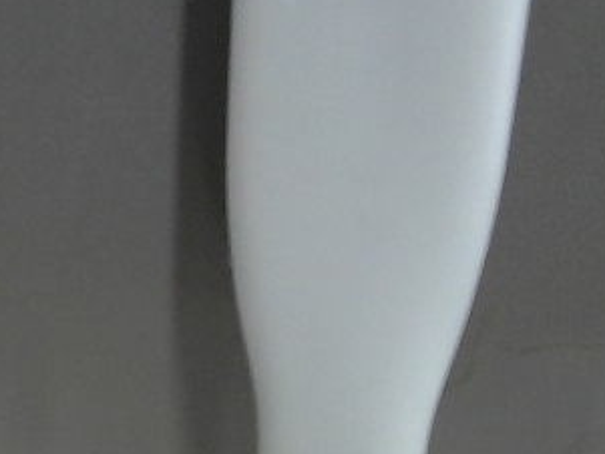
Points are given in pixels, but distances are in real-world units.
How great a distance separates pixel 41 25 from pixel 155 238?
0.044 meters

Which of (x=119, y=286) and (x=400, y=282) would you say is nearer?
(x=400, y=282)

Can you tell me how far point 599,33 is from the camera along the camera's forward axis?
0.180 meters

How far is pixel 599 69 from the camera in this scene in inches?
7.13

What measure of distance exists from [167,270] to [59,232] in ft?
0.072

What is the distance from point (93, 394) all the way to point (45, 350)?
0.043ft

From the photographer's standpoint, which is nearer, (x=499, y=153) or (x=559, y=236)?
(x=499, y=153)

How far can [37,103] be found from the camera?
0.566 feet

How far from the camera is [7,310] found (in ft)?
0.581

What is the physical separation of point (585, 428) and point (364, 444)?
0.059 m

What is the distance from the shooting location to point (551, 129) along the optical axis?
7.16 inches

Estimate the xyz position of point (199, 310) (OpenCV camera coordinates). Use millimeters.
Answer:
(-20, 16, 181)

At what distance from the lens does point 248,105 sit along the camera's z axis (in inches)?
5.98

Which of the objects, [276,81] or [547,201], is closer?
[276,81]

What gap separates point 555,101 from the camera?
0.594ft

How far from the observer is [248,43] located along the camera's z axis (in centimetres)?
15.2

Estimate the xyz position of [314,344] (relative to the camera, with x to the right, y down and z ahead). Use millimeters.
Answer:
(2, 19, 153)

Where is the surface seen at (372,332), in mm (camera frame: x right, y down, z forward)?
(12, 17, 154)

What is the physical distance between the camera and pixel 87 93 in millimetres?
173

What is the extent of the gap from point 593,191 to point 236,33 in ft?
0.252
